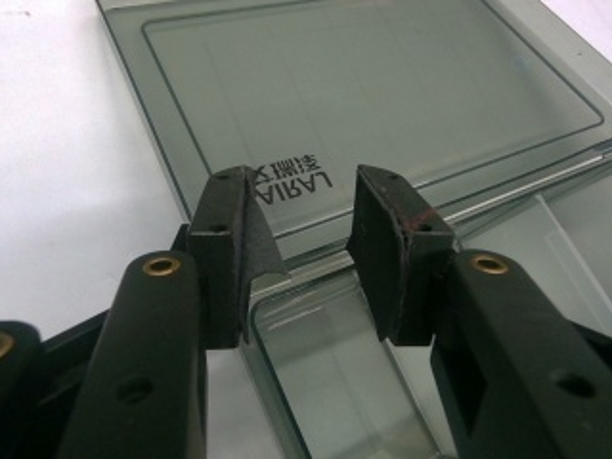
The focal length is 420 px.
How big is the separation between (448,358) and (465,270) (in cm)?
1.7

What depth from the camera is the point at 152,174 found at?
0.469ft

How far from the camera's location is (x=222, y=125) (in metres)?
0.157

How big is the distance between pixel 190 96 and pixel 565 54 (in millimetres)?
208

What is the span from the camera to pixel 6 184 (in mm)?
128

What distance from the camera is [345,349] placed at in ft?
0.455

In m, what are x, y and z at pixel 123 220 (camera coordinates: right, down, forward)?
(-0.061, -0.003, 0.135)

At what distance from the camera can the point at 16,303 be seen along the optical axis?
117 mm

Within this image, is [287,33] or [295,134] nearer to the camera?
[295,134]

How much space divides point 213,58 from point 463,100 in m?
0.117

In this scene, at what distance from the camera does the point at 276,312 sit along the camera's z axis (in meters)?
0.136

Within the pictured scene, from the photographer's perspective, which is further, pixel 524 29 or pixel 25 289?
pixel 524 29

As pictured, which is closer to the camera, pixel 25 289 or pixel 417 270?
pixel 417 270

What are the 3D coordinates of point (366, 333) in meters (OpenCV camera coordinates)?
(0.020, 0.035, 0.143)

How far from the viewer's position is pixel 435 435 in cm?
13.6

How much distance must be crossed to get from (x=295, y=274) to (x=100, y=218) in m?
0.067

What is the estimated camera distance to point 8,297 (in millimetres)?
117
